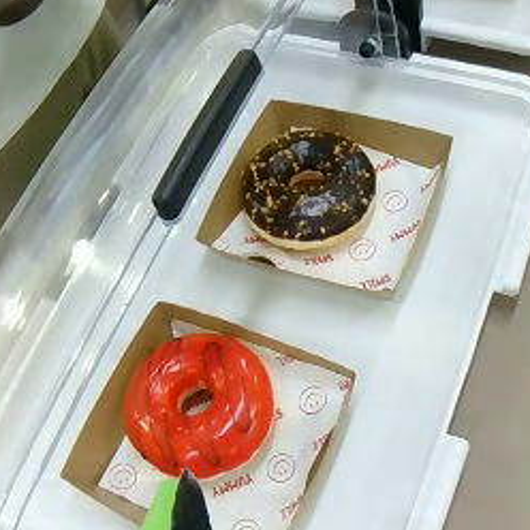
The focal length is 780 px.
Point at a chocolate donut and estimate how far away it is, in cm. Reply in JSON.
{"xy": [310, 180], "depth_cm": 52.7}
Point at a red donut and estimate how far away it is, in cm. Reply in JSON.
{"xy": [210, 441], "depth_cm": 43.0}
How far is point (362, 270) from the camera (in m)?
0.512
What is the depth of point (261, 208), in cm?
51.6
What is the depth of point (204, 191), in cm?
55.8
